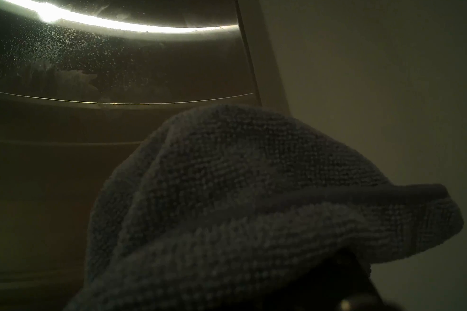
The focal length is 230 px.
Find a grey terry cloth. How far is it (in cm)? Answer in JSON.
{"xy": [235, 199], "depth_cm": 6.7}
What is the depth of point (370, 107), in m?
0.295
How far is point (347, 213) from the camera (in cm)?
6.7
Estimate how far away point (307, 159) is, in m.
0.079
